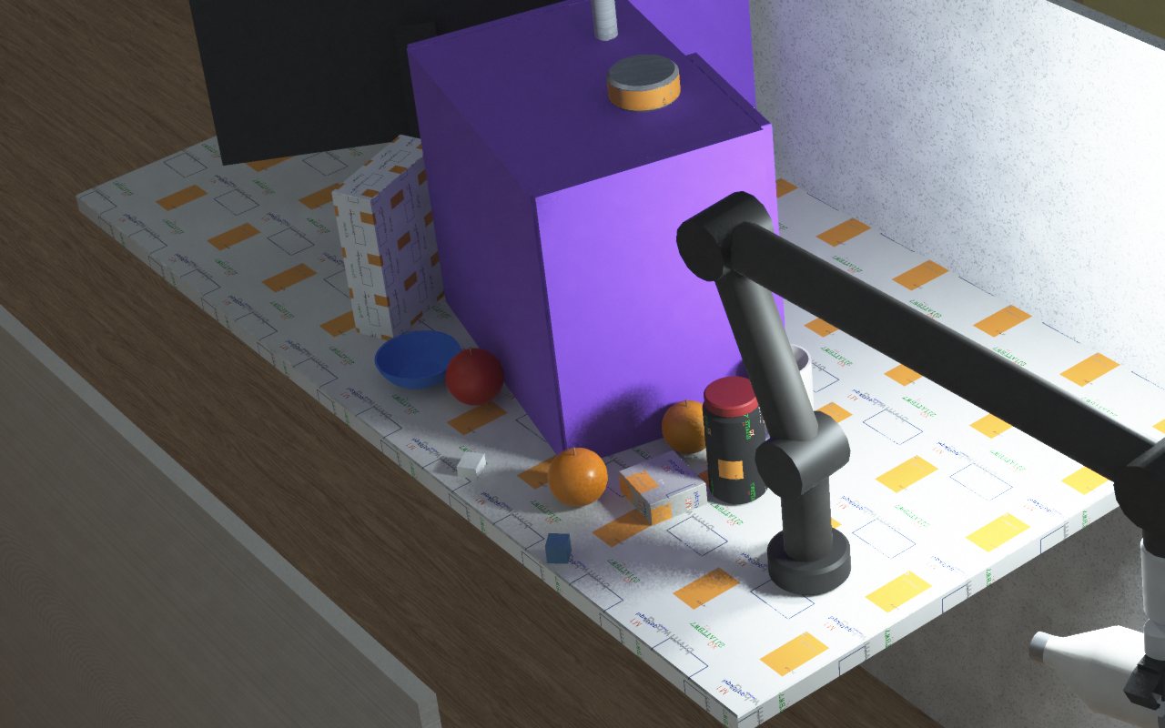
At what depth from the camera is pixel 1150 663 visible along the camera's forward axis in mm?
2405

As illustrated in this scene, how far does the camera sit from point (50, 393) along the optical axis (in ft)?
9.56

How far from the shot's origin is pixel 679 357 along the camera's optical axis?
3.03 m

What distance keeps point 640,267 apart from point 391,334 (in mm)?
485

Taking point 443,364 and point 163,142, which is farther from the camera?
point 163,142

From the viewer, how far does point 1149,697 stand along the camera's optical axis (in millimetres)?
2388

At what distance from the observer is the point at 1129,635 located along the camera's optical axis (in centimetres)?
249.1

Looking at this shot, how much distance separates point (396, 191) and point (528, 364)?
32.2cm

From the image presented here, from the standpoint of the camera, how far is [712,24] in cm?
336.9

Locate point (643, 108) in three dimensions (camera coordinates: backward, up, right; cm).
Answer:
(-297.0, 29.6, 7.1)

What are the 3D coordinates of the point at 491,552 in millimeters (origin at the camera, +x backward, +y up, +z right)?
(-4263, -314, -152)

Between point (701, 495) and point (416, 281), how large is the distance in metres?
0.57

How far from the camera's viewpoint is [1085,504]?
114.25 inches

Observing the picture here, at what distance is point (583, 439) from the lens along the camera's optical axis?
304.0 centimetres

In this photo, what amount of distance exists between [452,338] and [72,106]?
2.72m

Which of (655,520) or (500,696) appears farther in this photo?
(500,696)

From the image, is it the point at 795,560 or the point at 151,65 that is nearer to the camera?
the point at 795,560
